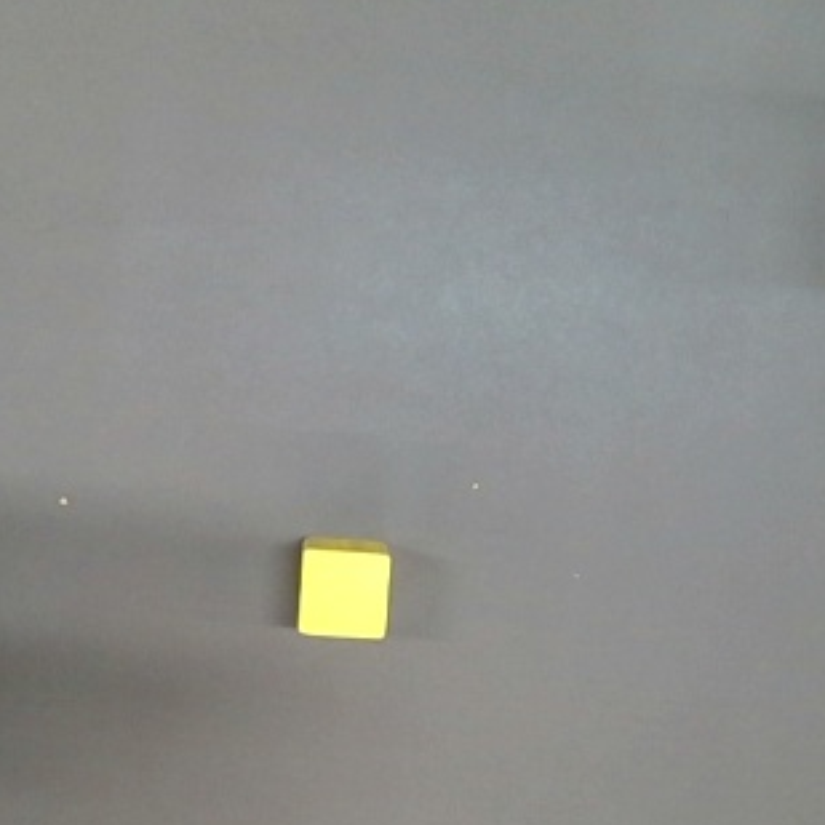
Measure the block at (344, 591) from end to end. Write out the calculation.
Physical span: about 5.4 cm
Endpoints: (341, 636), (348, 540)
Span in pixels = sqrt((348 - 341)^2 + (636 - 540)^2) = 96 px
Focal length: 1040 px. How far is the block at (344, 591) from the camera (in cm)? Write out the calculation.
Distance from the camera = focal length * physical span / span in pixels = 1040 * 5.4 / 96 = 58.5 cm
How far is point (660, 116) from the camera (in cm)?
58.0
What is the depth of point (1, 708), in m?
0.649
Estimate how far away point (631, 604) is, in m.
0.625
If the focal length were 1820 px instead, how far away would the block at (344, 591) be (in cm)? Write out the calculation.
Distance from the camera = focal length * physical span / span in pixels = 1820 * 5.4 / 96 = 102.4 cm
